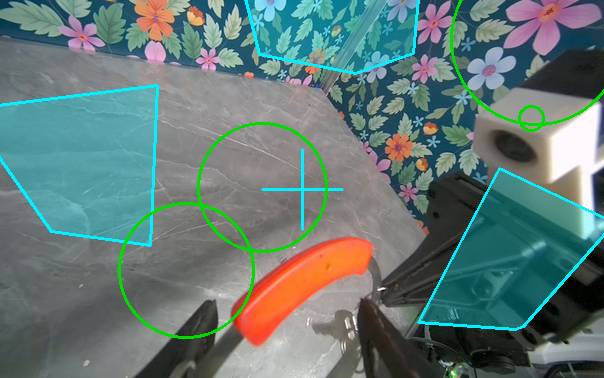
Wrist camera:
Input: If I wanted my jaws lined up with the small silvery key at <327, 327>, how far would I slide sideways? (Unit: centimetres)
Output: Right: 6.6 cm
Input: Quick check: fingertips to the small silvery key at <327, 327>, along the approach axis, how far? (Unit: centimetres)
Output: 15.3 cm
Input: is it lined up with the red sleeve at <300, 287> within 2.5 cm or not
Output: Yes
